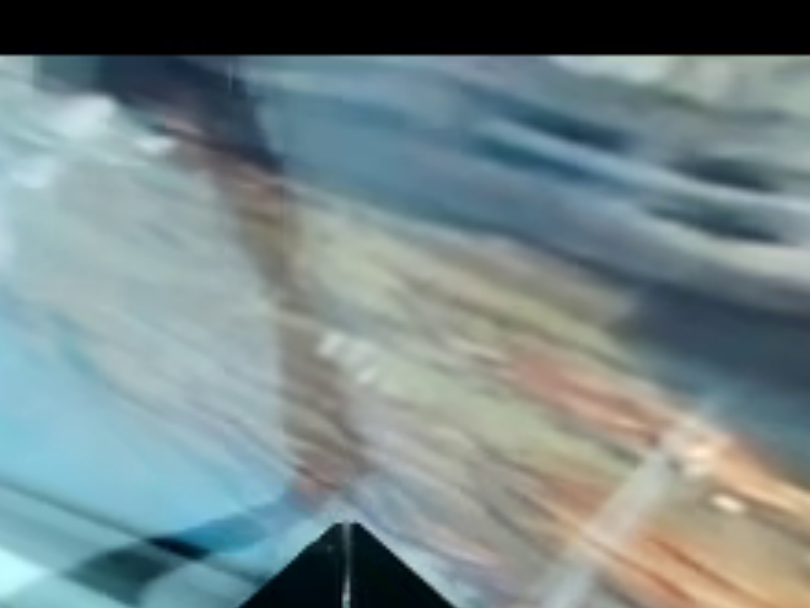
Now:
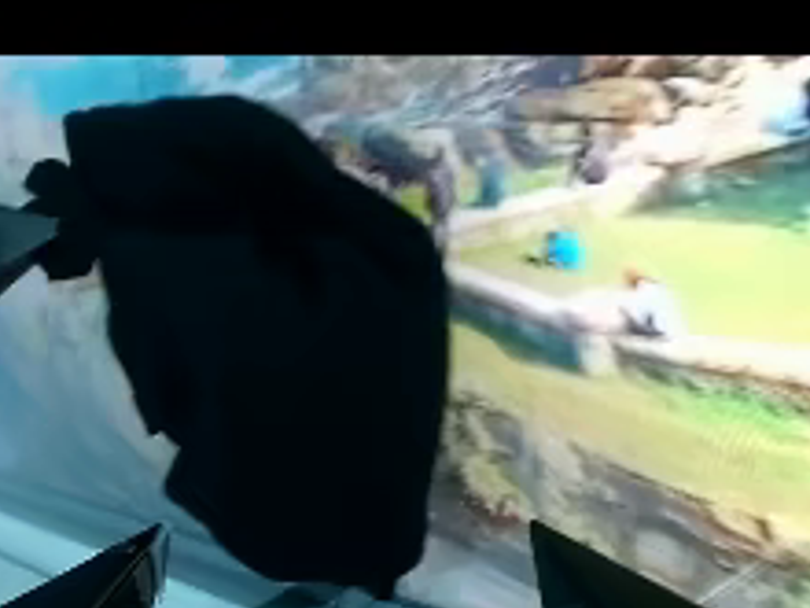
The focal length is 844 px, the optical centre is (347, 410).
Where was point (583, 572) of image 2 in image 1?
on the gripper
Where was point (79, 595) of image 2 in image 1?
on the gripper
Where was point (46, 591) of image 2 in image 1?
on the gripper
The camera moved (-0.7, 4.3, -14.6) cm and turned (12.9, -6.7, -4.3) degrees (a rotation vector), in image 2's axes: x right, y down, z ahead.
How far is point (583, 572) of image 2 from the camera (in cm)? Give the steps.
Match in image 1: it moves with the camera, so can't triangulate
Estimated depth ~ 16.2 cm
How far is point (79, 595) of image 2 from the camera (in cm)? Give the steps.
Match in image 1: it moves with the camera, so can't triangulate
Estimated depth ~ 15.3 cm
